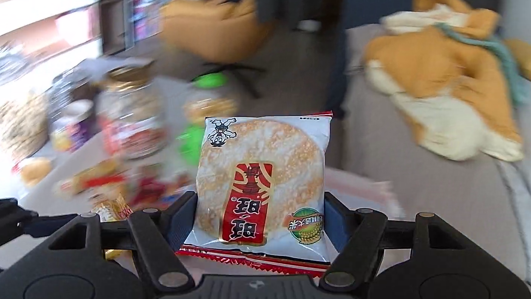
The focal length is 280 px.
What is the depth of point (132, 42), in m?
2.609
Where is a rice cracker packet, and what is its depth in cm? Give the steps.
Position in the image: (260, 179)
Opposite edges: (197, 192), (323, 194)
Span in pixels = sqrt((323 - 197)^2 + (194 - 192)^2) = 126 px
Physical span ≈ 5.6 cm
Depth = focal length * physical span / span in pixels = 280 * 5.6 / 126 = 12.4 cm
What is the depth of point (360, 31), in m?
1.376
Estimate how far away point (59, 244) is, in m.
0.065
